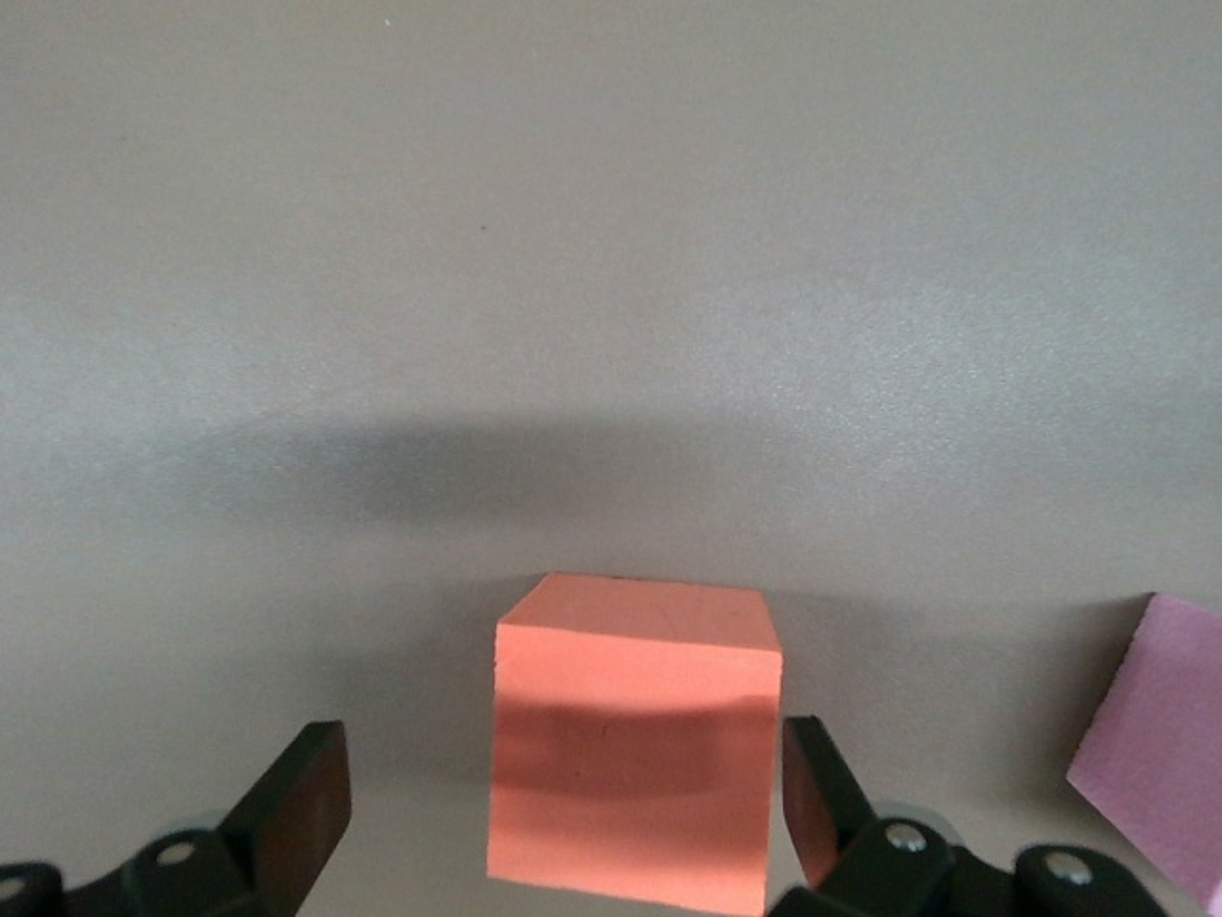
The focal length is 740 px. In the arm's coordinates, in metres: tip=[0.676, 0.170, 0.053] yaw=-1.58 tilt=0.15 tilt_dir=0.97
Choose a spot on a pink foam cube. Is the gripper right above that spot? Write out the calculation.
Pink foam cube: at (1154, 744)
Spot straight below the gripper: (567, 730)
Offset right in the picture ~ 0.141 m
Offset up in the picture ~ -0.014 m
Picture right, in the arm's axes = (cos(yaw), sin(yaw)) = (cos(-1.58), sin(-1.58)) = (-0.009, -1.000)
Picture up, in the arm's axes = (-sin(yaw), cos(yaw)) = (1.000, -0.009)
Move = offset right * picture right + offset up * picture up = 0.141 * (-0.009, -1.000) + (-0.014) * (1.000, -0.009) = (-0.015, -0.141) m
Target = tip + move = (0.676, 0.170) + (-0.015, -0.141) = (0.661, 0.029) m
Distance to move = sqrt((-0.015)**2 + (-0.141)**2) = 0.142 m
Lined up (within 0.02 m)? 0.142 >= 0.02, so no
